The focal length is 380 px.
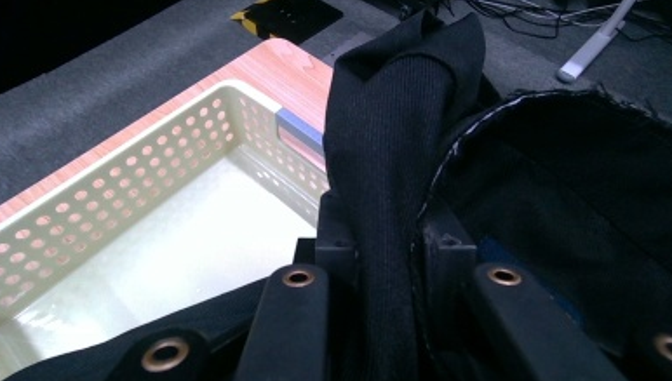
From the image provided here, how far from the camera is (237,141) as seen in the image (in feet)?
1.312

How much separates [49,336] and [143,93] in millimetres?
1213

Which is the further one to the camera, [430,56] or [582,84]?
[582,84]

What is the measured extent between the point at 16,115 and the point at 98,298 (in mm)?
1312

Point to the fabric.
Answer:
(392, 153)

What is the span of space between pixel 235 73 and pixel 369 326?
1.487ft

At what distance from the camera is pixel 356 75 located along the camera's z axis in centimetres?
10.5

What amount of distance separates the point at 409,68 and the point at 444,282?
0.049 m

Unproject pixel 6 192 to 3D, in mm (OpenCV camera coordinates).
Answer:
(-962, 5, 1109)

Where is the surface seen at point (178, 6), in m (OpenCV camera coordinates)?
(-0.664, -0.780, 1.597)

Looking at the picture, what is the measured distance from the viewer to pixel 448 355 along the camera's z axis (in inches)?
2.84

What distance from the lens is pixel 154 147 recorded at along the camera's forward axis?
323 mm

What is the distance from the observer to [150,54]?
4.712 feet

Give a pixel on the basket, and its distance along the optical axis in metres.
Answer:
(140, 199), 0.345 metres

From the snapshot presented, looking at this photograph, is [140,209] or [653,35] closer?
[140,209]

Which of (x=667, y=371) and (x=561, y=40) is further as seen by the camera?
(x=561, y=40)

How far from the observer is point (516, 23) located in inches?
64.17

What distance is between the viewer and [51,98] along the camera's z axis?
1.302m

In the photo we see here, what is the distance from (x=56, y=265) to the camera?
1.026 ft
